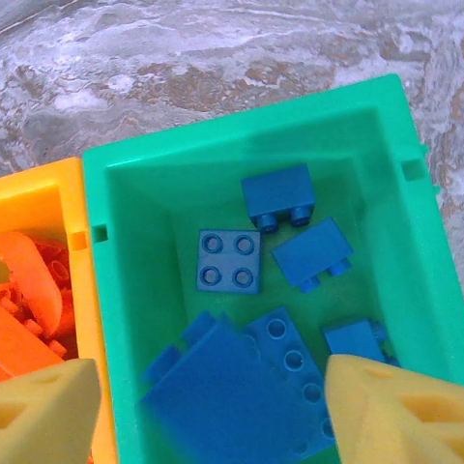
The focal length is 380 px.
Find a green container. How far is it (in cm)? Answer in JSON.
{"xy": [150, 213], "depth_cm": 18.1}
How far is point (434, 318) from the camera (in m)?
0.116
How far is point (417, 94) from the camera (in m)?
0.200
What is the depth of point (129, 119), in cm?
23.5
